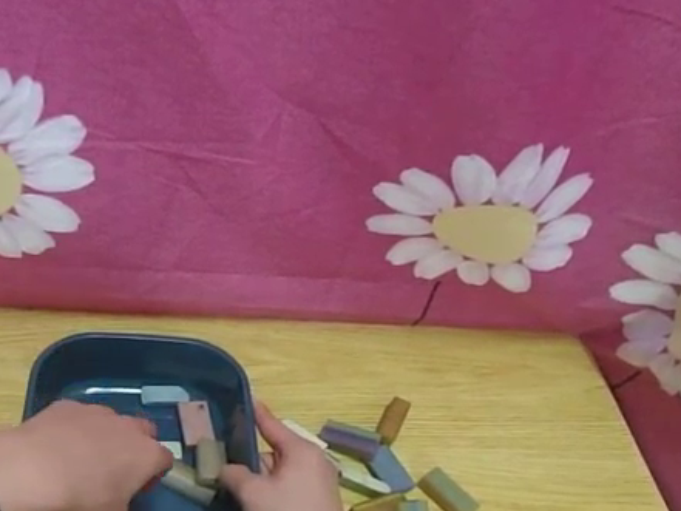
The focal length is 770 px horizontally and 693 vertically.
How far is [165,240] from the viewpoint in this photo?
611 millimetres

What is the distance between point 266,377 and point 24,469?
0.329 m

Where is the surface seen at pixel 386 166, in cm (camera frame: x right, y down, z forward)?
(3.1, -7.0, 59.4)

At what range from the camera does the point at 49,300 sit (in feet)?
2.083

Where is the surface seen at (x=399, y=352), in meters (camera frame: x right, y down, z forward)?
(0.054, 0.100, 0.736)

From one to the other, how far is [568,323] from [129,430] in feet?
1.513

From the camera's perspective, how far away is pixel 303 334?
0.718m

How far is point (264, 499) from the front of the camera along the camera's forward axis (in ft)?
1.581

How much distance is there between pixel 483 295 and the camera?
74.2 cm

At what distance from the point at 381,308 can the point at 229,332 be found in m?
0.146

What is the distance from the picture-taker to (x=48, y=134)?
50.1cm

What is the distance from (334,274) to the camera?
69.2 centimetres

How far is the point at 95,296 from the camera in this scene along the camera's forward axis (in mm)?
643

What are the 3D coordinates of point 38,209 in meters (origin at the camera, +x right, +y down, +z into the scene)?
(-0.216, -0.039, 0.539)

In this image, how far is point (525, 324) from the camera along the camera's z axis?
30.31 inches
